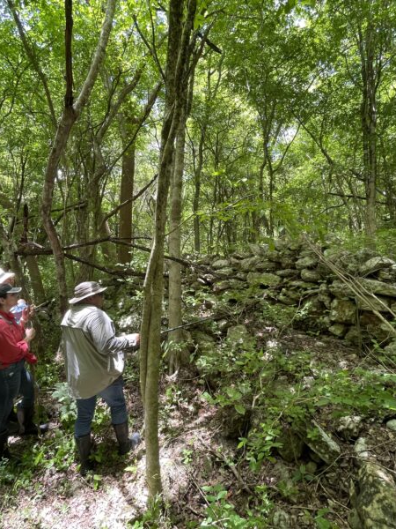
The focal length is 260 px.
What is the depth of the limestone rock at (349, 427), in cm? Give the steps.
Edges: (336, 427), (362, 427)
Physical span ≈ 25.4 cm
Apparent span = 362 − 336 = 26 px
Distance = focal length × physical span / apparent span = 260 × 25.4 / 26 = 254.0 cm
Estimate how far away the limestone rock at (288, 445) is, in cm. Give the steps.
Edges: (290, 429), (290, 462)
Physical span ≈ 33.6 cm
Apparent span = 462 − 429 = 33 px
Distance = focal length × physical span / apparent span = 260 × 33.6 / 33 = 264.7 cm
